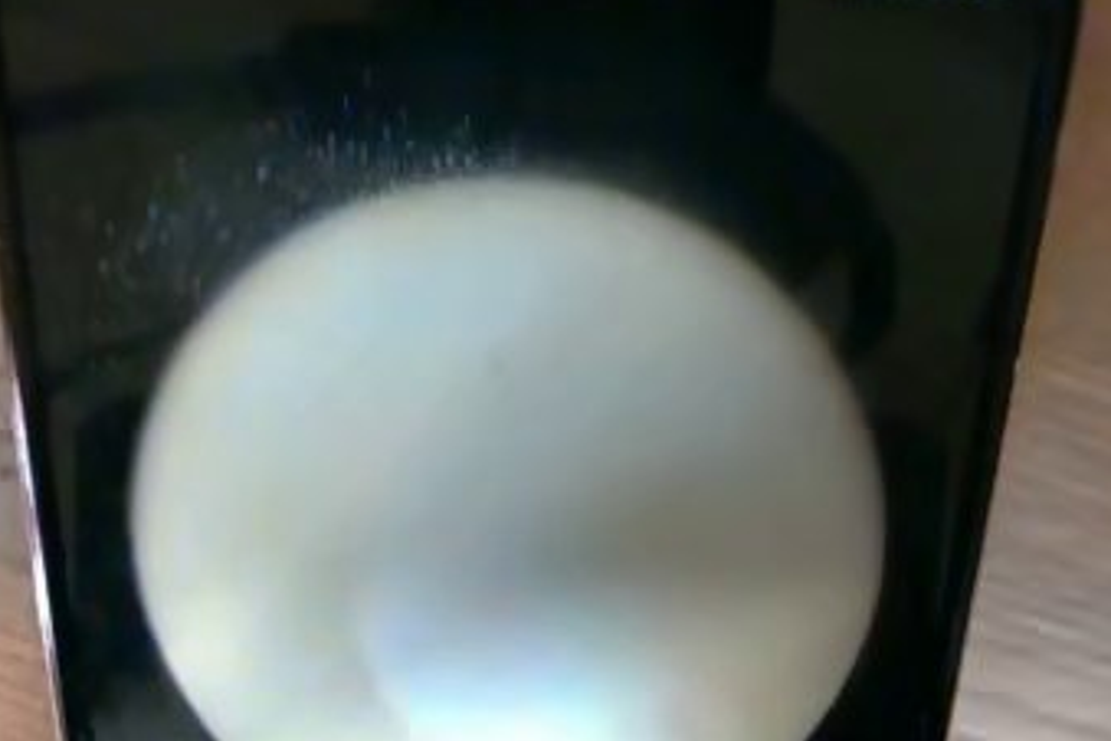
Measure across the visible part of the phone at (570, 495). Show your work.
True span ≈ 6.8 cm
Edges: (34, 495), (988, 495)
Apparent span = 988 - 34 = 954 px
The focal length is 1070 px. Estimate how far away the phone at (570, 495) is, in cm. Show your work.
Distance = focal length * true span / apparent span = 1070 * 6.8 / 954 = 7.6 cm
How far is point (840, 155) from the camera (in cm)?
6.7
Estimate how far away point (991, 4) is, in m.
0.064
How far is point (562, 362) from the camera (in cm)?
6.9
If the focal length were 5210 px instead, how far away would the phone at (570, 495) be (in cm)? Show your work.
Distance = focal length * true span / apparent span = 5210 * 6.8 / 954 = 37.1 cm
